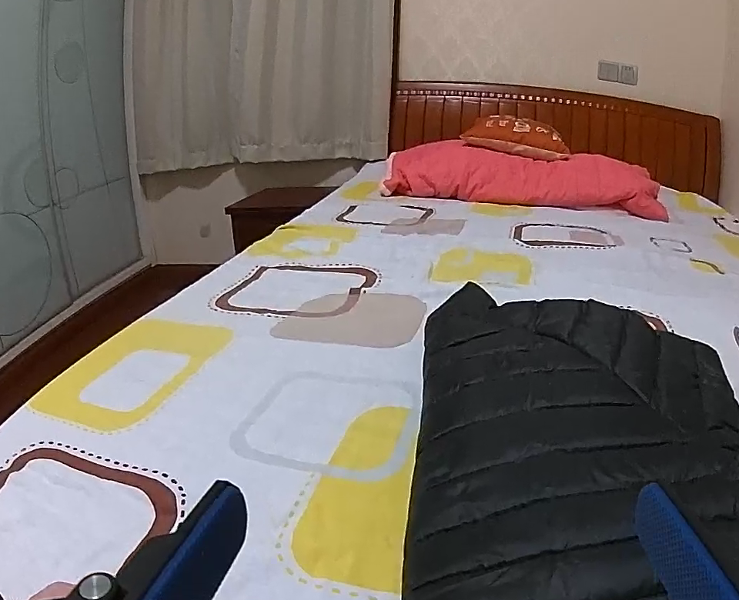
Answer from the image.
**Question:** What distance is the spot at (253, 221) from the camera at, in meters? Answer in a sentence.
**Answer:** The range from the camera to the spot at (253, 221) is 1.815 m.

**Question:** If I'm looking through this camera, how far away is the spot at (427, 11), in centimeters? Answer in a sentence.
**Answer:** The z-distance from the camera to the spot at (427, 11) is 169.1 cm.

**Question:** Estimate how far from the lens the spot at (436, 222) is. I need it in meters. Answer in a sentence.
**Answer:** The spot at (436, 222) has a depth from the camera of 1.111 m.

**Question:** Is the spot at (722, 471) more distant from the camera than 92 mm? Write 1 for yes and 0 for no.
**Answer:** 1

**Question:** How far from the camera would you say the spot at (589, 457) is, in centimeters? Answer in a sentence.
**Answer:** Along the camera's viewing axis, the spot at (589, 457) is 25.7 cm out.

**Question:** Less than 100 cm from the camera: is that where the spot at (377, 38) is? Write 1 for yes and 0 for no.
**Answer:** 0

